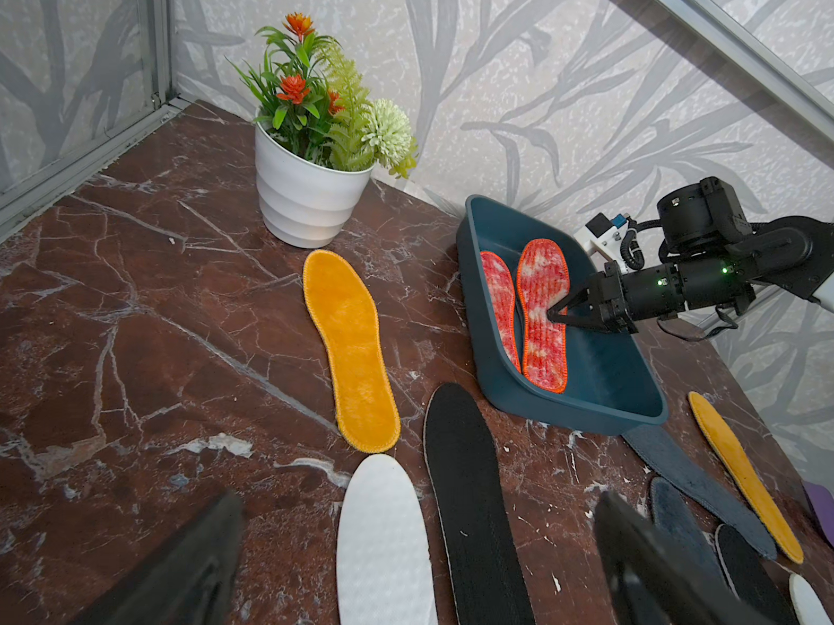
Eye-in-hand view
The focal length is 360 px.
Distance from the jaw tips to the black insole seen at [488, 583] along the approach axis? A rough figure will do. About 10 centimeters, forward only.
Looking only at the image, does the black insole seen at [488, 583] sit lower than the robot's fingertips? Yes.
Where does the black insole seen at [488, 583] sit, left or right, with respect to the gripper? right
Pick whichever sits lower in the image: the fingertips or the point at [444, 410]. The fingertips are lower in the image.
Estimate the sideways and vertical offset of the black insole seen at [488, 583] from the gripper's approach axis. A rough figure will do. It's 5 centimeters right and 22 centimeters down in the gripper's frame.
